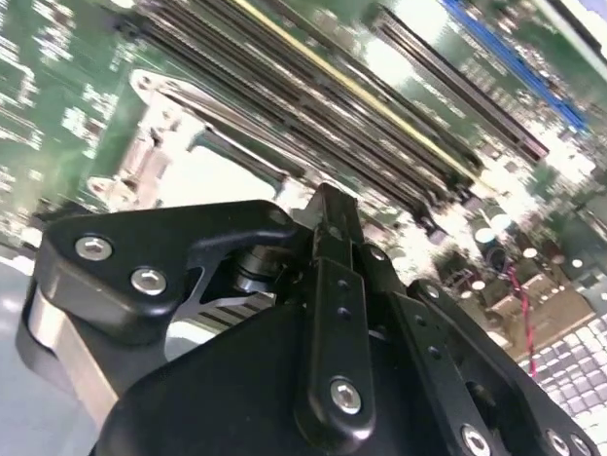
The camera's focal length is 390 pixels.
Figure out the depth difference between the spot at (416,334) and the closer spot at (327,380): 2.1 cm
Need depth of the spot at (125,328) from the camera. 6.7 cm
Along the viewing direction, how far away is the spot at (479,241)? 18.3 cm
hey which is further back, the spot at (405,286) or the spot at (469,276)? the spot at (469,276)
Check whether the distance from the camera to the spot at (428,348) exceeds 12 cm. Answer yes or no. no
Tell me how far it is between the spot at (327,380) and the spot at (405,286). 6.0 cm
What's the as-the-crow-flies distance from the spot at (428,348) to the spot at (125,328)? 6.1 cm
